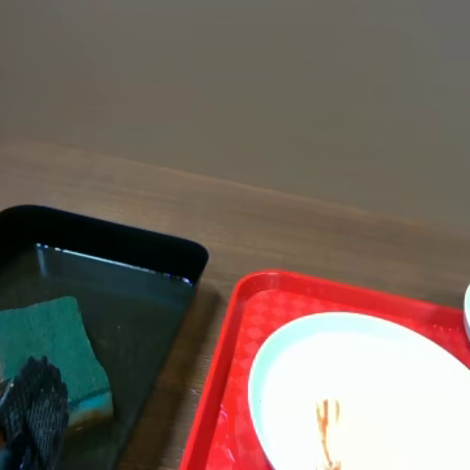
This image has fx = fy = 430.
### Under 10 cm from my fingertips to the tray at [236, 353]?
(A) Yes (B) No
B

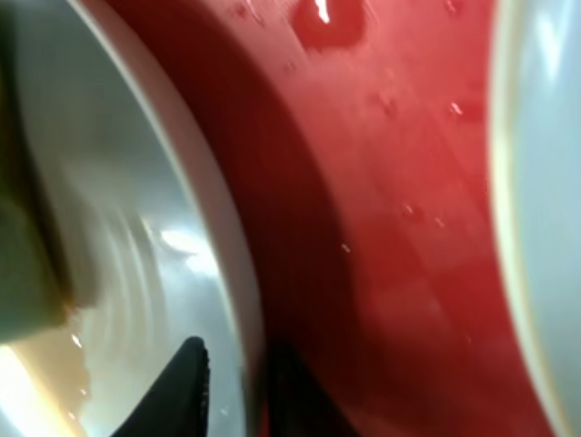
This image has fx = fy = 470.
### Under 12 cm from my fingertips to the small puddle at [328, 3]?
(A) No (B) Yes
B

